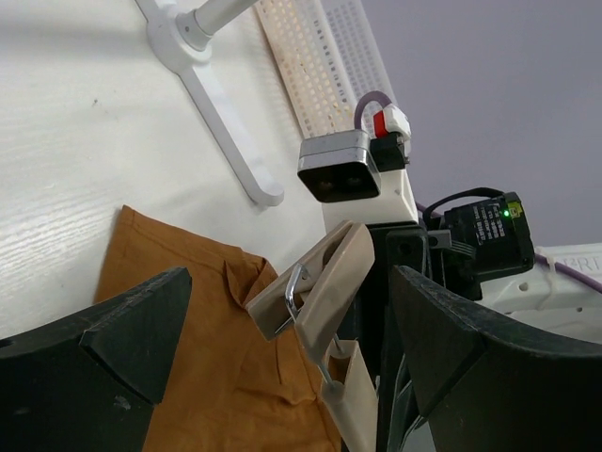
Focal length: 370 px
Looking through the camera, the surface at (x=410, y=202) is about 0.219 m away.
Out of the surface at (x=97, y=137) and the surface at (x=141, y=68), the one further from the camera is the surface at (x=141, y=68).
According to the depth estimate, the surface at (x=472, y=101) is 0.710 m from the camera.
